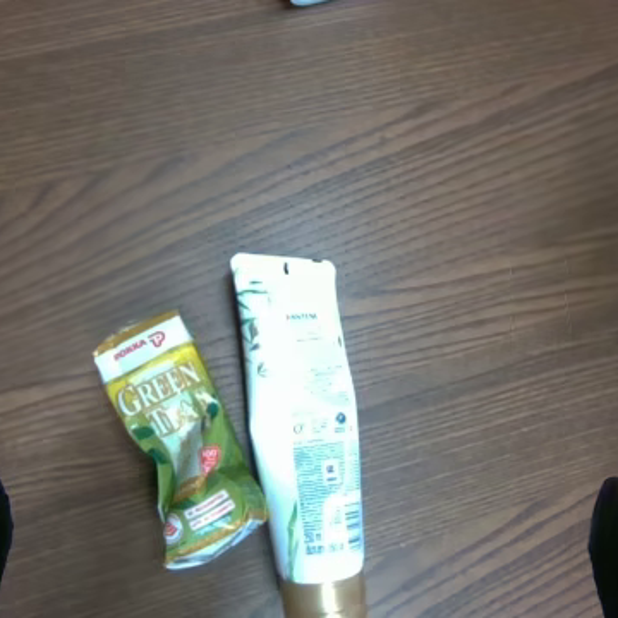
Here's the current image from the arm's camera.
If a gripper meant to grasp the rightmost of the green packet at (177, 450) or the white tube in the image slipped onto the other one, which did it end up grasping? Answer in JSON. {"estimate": "the green packet"}
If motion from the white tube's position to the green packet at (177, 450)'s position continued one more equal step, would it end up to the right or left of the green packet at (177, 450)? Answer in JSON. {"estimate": "left"}
